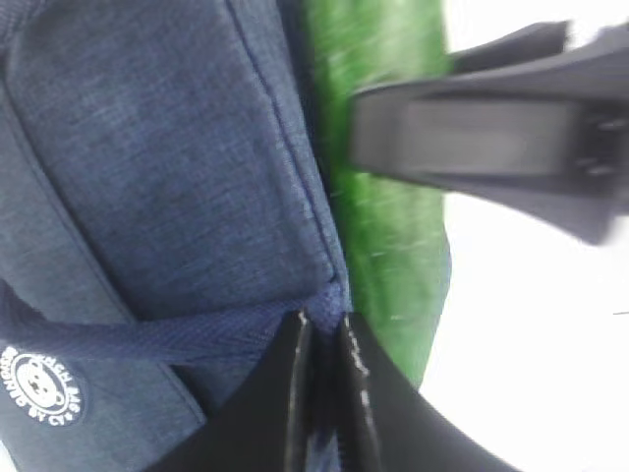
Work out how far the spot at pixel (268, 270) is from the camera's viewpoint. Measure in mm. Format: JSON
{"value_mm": 122}

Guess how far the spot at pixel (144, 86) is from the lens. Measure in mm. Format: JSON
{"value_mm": 119}

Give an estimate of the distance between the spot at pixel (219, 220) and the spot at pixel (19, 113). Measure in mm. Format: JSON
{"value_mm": 60}

